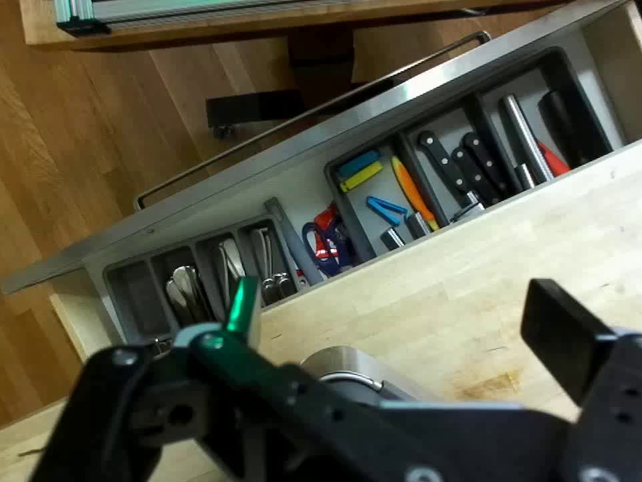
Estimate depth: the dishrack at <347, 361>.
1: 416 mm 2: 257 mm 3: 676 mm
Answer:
1: 416 mm
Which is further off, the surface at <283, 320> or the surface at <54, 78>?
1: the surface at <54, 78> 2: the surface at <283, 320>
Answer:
1: the surface at <54, 78>
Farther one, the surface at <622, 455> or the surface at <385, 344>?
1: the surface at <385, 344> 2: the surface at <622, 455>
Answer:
1: the surface at <385, 344>
